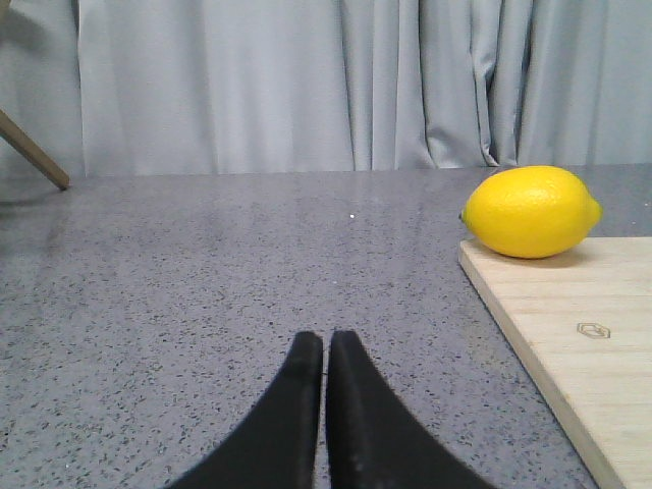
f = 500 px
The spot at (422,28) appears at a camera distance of 0.660 metres.
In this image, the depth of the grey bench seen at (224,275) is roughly 0.395 metres.
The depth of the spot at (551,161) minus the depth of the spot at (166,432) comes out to 0.499 metres.
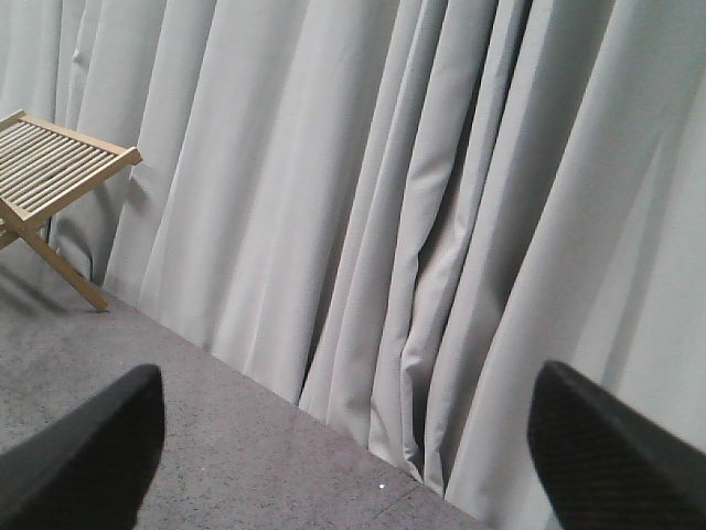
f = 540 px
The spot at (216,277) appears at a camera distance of 0.845 metres.
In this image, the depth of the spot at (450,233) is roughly 0.604 metres.
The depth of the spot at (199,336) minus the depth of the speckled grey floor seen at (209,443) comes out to 0.258 metres.
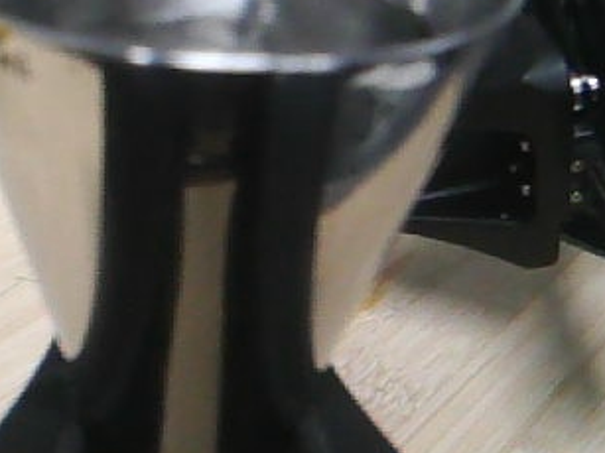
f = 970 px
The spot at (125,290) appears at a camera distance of 0.076 metres.
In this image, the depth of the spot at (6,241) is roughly 0.251 metres.
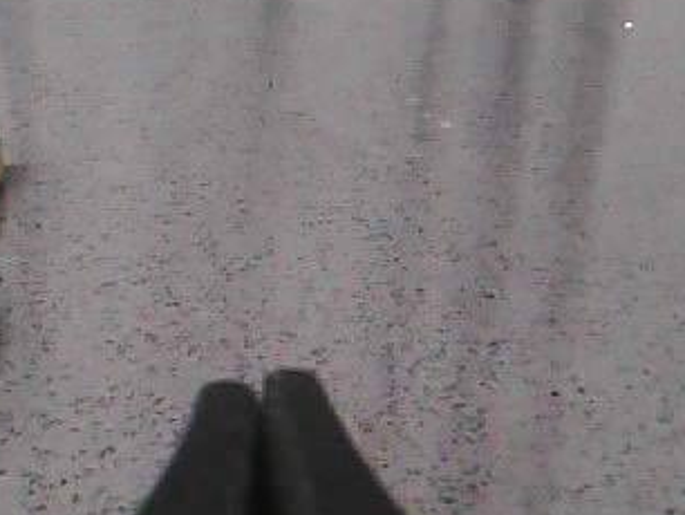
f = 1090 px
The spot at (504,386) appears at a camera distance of 0.295 metres.
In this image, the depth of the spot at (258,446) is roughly 0.099 metres.
